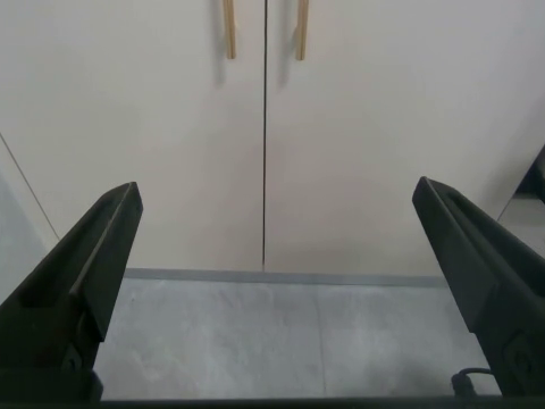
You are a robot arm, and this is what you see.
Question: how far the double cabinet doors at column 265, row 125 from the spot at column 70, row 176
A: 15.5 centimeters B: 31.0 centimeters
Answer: B: 31.0 centimeters

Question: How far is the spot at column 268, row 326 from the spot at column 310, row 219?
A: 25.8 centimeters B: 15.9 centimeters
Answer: A: 25.8 centimeters

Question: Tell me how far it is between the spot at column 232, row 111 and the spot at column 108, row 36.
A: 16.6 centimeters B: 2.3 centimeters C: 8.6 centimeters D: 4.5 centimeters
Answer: A: 16.6 centimeters

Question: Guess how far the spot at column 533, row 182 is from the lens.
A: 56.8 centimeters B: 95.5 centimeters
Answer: A: 56.8 centimeters

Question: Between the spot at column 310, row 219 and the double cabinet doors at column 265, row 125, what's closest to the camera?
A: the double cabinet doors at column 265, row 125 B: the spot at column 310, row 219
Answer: A: the double cabinet doors at column 265, row 125

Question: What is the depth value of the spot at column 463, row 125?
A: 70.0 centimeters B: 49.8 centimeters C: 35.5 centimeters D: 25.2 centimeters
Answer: B: 49.8 centimeters

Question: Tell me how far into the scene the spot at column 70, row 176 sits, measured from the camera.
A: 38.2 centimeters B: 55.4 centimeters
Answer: B: 55.4 centimeters

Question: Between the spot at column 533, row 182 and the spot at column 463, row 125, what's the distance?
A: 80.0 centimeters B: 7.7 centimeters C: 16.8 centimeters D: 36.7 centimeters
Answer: C: 16.8 centimeters

